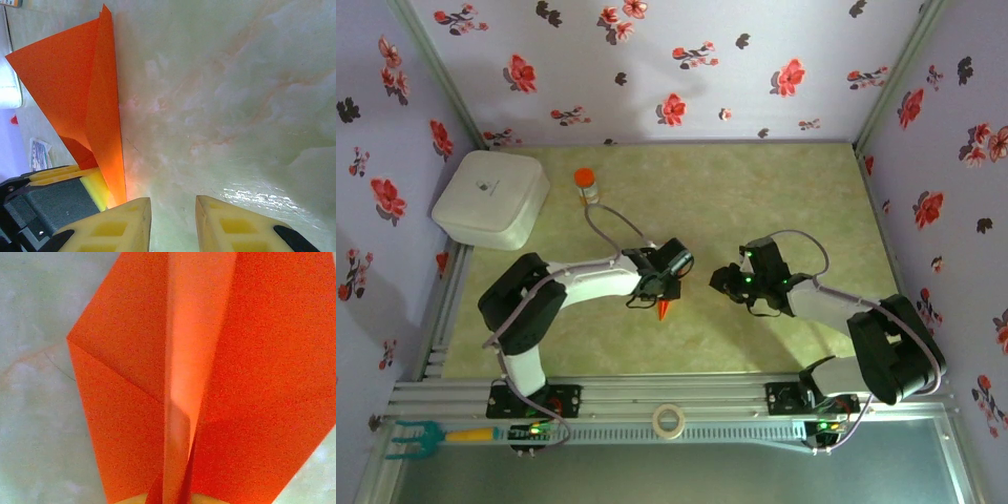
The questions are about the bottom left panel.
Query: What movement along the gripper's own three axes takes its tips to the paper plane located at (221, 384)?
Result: 1.9 centimetres to the right, 3.1 centimetres up and 2.6 centimetres forward to get there.
